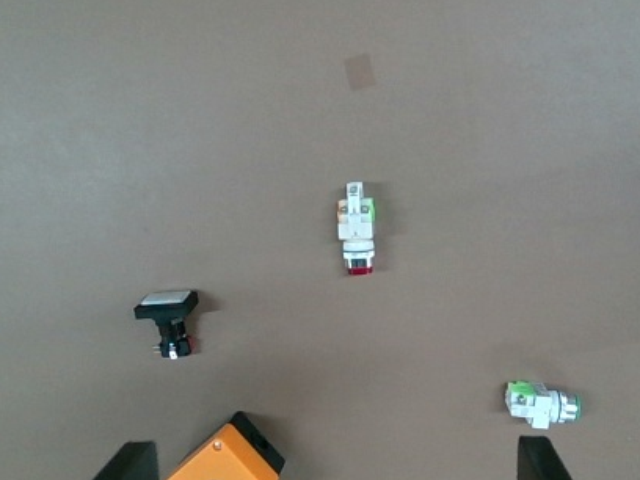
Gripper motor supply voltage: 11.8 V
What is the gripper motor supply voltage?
11.8 V
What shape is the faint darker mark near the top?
Roughly rectangular.
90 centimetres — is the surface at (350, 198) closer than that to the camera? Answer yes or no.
yes
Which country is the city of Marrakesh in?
Morocco
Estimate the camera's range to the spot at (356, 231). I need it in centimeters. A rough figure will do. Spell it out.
fifty-three centimetres
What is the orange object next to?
It is next to the dark gripper finger at the lower left.
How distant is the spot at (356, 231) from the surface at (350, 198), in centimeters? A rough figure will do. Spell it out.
three centimetres
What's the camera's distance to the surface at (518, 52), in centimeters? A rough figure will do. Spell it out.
fifty-two centimetres
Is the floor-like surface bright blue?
No, it's greyish brown.
